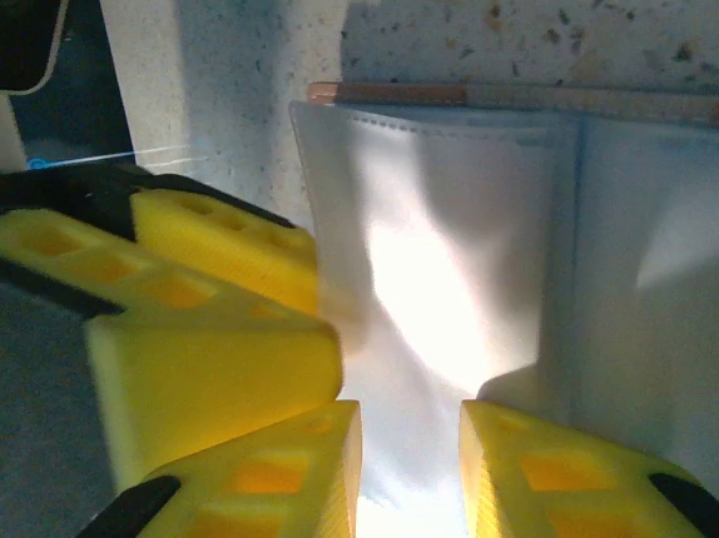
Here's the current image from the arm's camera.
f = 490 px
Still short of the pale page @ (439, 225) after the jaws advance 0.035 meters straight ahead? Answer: no
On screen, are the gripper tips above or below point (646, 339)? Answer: below
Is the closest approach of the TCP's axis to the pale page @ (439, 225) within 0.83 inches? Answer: no
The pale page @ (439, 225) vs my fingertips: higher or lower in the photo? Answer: higher
